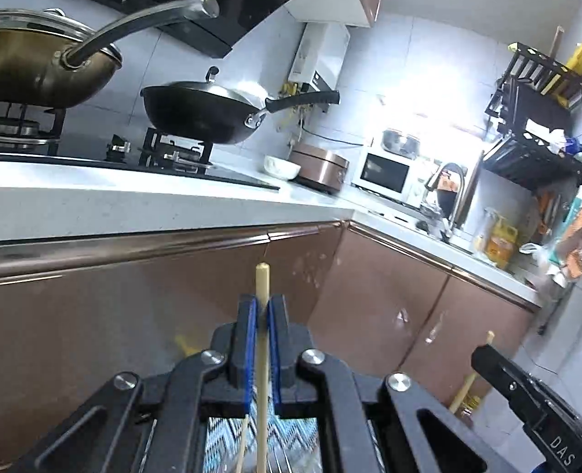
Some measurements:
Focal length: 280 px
Give a pixel on any brown cabinet fronts, and its distance along the optical axis in mm. (x=84, y=332), 230 mm
Work out how much farther the spot at pixel (x=310, y=244) lies from the camera than the spot at pixel (x=217, y=186) does. Tell me briefly. Just about 359 mm.
Point to the white counter, then give the depth in mm. (x=84, y=204), 186 mm
